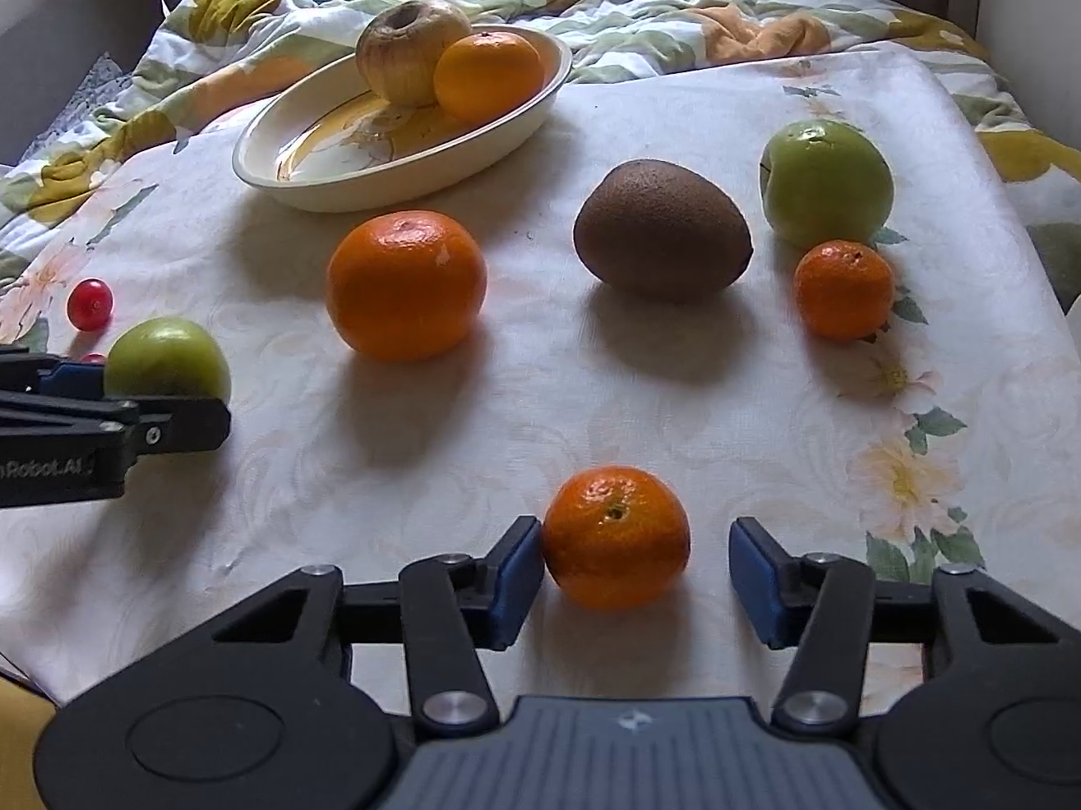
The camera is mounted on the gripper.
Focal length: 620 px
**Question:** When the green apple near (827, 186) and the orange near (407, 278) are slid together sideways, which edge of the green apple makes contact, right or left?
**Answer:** left

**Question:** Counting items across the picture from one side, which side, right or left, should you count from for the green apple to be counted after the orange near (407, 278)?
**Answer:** left

